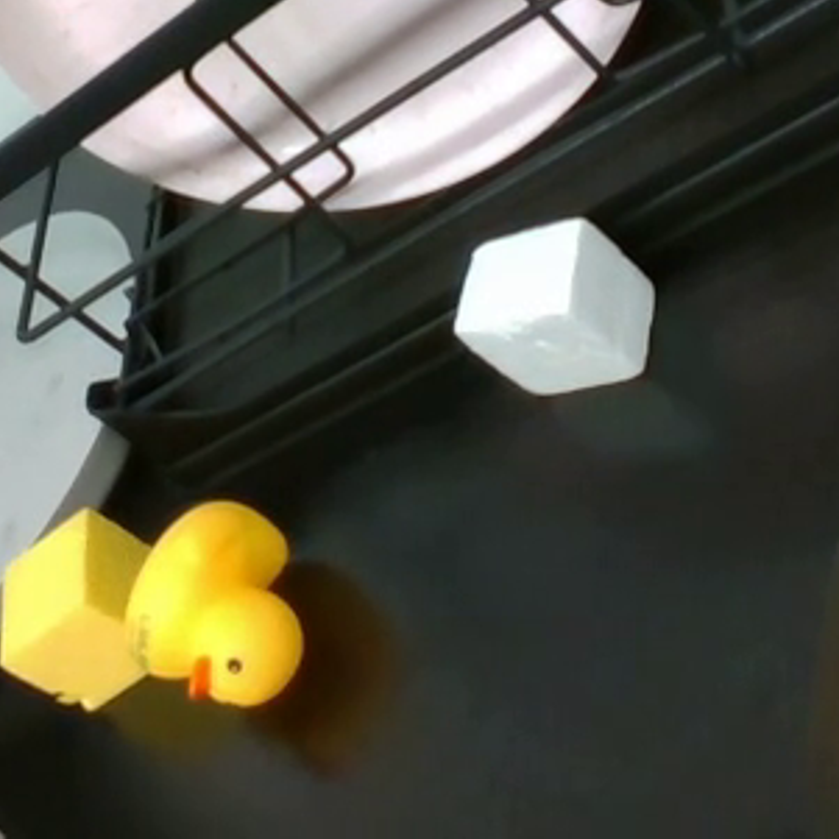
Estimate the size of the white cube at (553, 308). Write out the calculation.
Physical size ≈ 5.0 cm
Edge pixels: (455, 326), (652, 291)
Size in pixels = sqrt((652 - 455)^2 + (326 - 291)^2) = 200 px
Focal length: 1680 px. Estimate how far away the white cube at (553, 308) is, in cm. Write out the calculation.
Depth = focal length * physical size / size in pixels = 1680 * 5.0 / 200 = 42.0 cm
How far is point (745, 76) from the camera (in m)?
0.434
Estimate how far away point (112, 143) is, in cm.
48.9
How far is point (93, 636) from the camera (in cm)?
46.9
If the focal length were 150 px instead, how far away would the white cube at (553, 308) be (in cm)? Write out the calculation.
Depth = focal length * physical size / size in pixels = 150 * 5.0 / 200 = 3.8 cm
